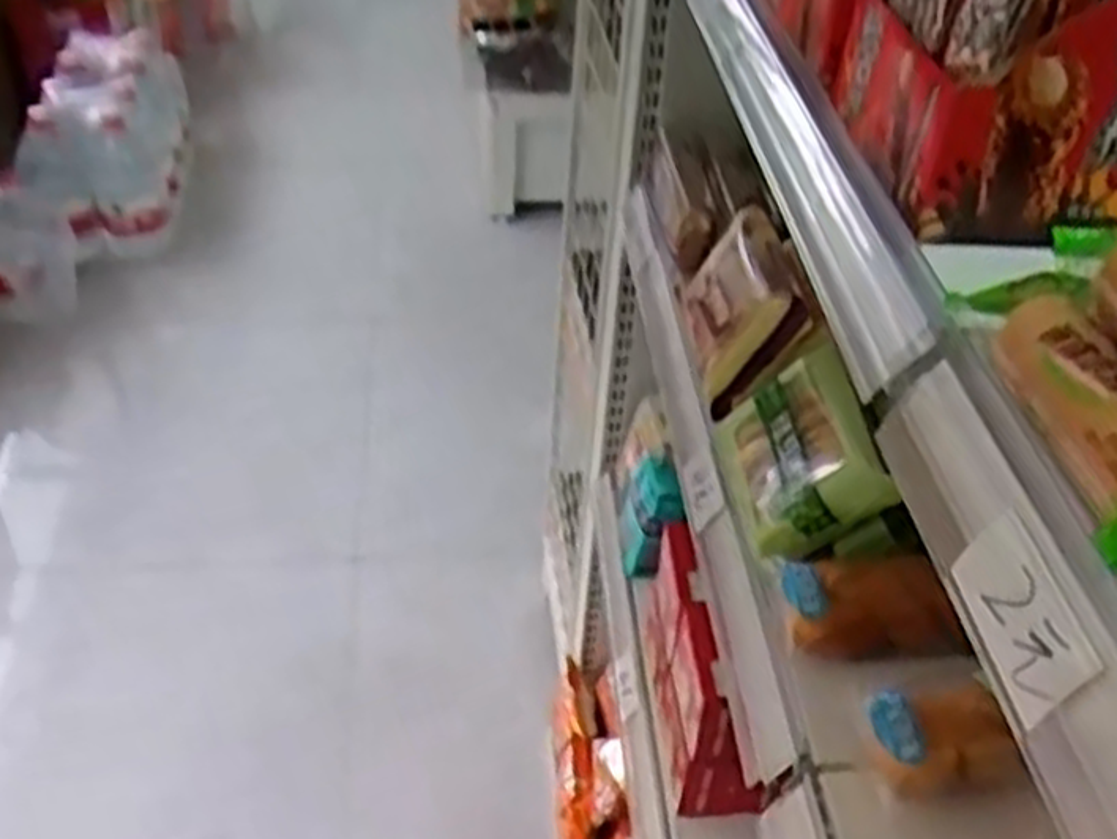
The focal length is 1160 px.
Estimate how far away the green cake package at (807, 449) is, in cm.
78.1
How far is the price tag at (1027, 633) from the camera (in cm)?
38.2
